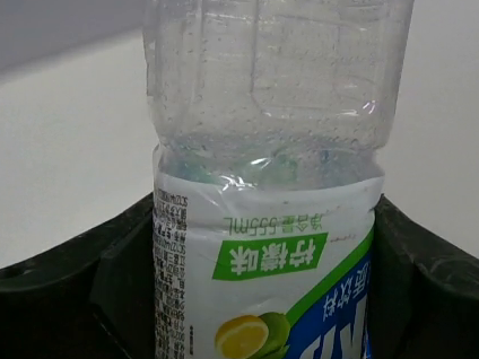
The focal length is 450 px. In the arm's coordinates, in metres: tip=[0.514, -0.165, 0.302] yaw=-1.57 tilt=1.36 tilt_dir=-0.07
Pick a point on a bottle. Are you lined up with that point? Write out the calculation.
Bottle: pixel (276, 304)
Spot straight below the gripper: (180, 301)
Offset right in the image ≈ -0.009 m (measured in the arm's xy plane; from this camera angle, the point appears right of the landing spot)
Offset up in the image ≈ -0.040 m
Image right, in the arm's axes = (cos(yaw), sin(yaw)) = (cos(-1.57), sin(-1.57)) = (0.001, -1.000)
Image up, in the arm's axes = (-sin(yaw), cos(yaw)) = (1.000, 0.001)
Move = offset right * image right + offset up * image up = -0.009 * (0.001, -1.000) + (-0.040) * (1.000, 0.001) = (-0.040, 0.009) m
Target = tip + move = (0.514, -0.165) + (-0.040, 0.009) = (0.474, -0.156) m
Distance to move = sqrt((-0.040)^2 + 0.009^2) = 0.041 m
Lined up (within 0.02 m)? 0.041 >= 0.02, so no
